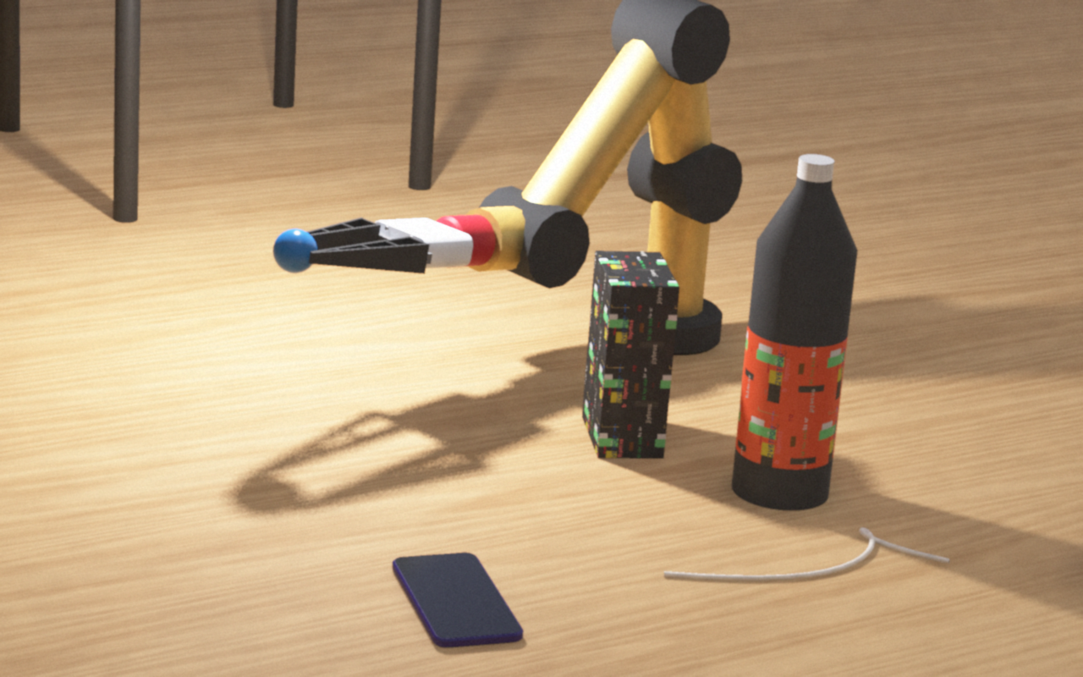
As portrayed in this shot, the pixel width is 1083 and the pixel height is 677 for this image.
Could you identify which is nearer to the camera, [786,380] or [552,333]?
[786,380]

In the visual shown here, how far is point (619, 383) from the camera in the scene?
229.6 centimetres

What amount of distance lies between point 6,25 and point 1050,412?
4.557 ft

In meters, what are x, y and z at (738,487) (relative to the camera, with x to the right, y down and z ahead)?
(0.176, 0.133, 2.259)

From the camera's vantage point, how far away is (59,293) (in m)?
2.631

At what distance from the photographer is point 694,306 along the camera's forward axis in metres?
2.593

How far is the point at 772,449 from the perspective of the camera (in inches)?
87.45

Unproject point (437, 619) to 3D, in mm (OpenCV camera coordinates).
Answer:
(-81, 220, 1977)

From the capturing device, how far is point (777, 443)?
7.277ft

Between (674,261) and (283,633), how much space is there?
76.2 centimetres

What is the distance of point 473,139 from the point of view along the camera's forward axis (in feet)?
10.744

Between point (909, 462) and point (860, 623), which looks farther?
point (909, 462)

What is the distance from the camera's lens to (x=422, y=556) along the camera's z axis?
6.830 ft

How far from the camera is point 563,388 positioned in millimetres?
2478

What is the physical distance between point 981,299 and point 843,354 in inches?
25.28

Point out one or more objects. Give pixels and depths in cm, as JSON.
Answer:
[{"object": "ball", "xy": [294, 250], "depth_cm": 224.2}, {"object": "box", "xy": [629, 354], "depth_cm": 228.7}]

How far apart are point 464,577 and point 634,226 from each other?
0.997m

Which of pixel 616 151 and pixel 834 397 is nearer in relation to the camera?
pixel 834 397
